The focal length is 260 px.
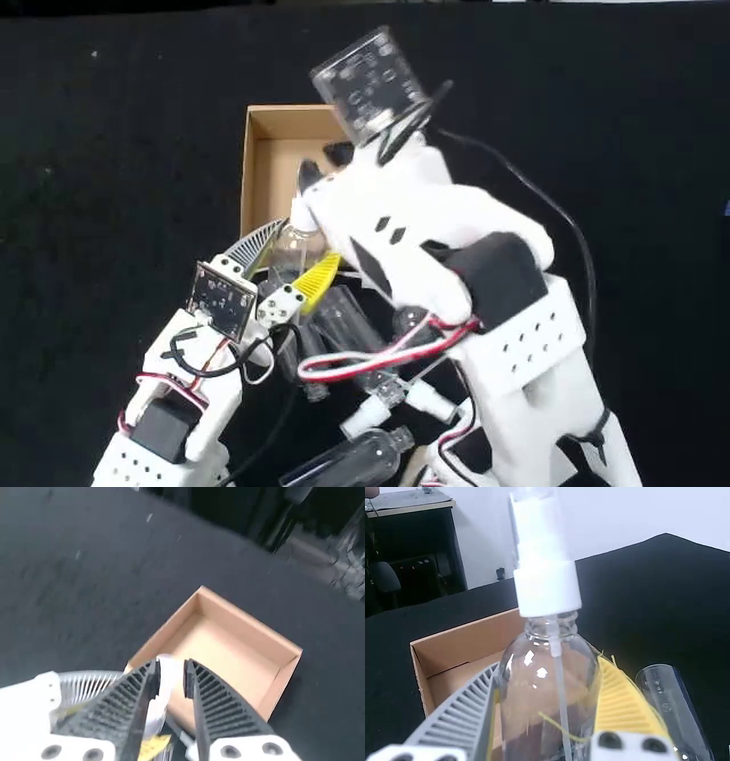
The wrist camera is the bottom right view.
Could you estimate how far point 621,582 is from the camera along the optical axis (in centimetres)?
52.0

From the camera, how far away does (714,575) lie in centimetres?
53.2

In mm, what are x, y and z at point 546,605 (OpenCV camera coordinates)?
(2, -5, 92)

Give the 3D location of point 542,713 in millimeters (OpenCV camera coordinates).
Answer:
(1, 35, 98)

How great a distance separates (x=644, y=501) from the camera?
2.513 feet

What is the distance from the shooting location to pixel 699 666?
0.319 metres

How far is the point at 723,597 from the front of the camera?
45.9cm

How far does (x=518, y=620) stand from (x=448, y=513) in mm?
1403

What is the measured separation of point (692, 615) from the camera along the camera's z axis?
1.354 ft

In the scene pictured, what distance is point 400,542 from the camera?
4.756 feet

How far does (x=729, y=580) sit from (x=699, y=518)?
0.218 metres

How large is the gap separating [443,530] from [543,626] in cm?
162.1

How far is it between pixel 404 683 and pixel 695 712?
0.317 metres

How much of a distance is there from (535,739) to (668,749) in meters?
0.050

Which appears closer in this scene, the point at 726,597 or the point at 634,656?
the point at 634,656

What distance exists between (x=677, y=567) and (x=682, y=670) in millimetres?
336

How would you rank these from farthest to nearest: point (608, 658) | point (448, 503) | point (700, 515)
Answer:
point (448, 503) > point (700, 515) > point (608, 658)

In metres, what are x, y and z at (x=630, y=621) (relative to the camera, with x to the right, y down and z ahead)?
(0.139, 0.002, 0.404)

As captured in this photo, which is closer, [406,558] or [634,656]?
[634,656]

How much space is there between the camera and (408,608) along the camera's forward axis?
445 millimetres

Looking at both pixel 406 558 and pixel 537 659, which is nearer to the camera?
pixel 537 659

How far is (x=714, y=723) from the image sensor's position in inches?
9.94

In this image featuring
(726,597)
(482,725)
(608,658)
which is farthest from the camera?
(726,597)
